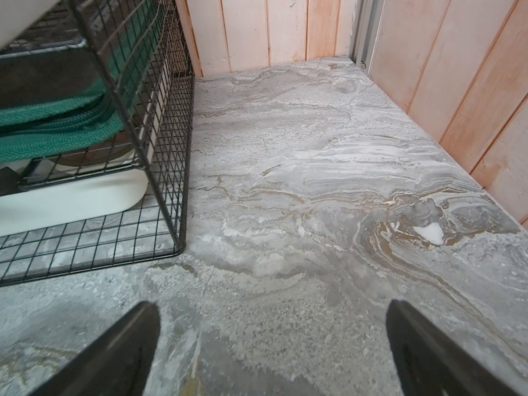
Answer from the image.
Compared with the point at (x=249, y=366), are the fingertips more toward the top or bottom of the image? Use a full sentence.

The fingertips are nearer the top of the image than the point at (x=249, y=366).

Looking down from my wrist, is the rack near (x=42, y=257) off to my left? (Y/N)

Y.

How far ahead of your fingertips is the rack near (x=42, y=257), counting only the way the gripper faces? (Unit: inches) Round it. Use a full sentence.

The approach depth from the fingertips to the rack near (x=42, y=257) is about 4 inches.

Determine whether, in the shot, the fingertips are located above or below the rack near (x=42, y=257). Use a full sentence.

In the shot, the fingertips are below the rack near (x=42, y=257).

